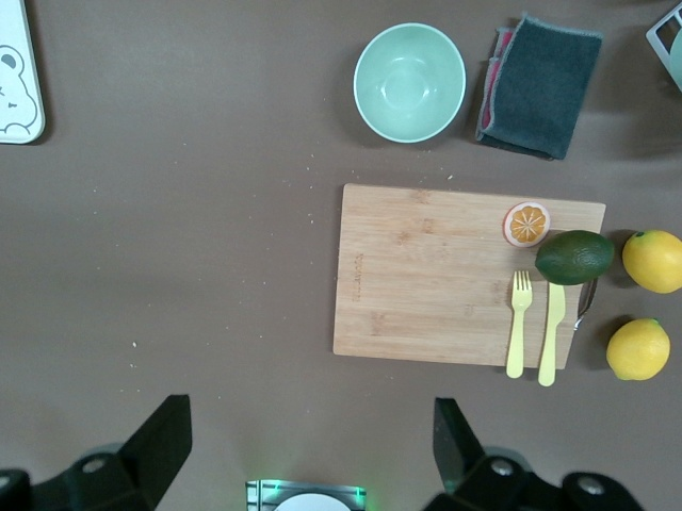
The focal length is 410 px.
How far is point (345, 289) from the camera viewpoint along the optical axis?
0.55 metres

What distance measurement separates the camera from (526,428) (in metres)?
0.62

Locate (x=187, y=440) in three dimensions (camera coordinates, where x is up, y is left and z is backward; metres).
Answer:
(-0.065, 0.056, -0.145)

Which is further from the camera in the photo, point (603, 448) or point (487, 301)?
point (603, 448)

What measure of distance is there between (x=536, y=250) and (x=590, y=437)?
328 mm

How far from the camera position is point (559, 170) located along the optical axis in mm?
512

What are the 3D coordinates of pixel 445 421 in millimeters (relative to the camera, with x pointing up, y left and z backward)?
(-52, -32, -129)

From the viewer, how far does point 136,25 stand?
1.567 ft

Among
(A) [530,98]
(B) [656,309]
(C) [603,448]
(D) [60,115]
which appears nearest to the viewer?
(A) [530,98]

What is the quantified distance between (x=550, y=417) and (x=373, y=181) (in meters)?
0.45

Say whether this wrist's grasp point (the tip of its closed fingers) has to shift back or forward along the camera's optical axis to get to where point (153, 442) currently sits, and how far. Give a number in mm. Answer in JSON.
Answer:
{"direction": "back", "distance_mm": 44}

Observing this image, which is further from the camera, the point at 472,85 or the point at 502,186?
the point at 502,186

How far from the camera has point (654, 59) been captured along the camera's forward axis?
1.553 feet

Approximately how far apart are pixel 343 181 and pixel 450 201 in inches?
5.34

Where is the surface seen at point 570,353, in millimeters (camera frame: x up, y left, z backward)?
(-138, -324, -585)

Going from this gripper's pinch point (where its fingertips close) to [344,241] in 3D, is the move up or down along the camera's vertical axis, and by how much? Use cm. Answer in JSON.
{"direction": "up", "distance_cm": 8.1}

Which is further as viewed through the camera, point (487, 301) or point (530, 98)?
point (487, 301)

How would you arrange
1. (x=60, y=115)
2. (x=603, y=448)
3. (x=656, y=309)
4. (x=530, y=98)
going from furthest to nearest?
1. (x=603, y=448)
2. (x=656, y=309)
3. (x=60, y=115)
4. (x=530, y=98)

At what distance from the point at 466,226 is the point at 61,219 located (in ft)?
1.75

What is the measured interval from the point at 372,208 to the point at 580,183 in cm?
26.4

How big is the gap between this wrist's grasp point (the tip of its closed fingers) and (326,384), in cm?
46.6

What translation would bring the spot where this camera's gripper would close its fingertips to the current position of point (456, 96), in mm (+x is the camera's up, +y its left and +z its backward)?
(234, -133, -280)

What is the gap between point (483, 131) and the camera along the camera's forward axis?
18.24 inches

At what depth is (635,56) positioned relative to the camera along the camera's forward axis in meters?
0.47

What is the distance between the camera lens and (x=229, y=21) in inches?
18.66

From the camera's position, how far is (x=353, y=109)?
1.635ft

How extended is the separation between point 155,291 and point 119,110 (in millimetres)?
240
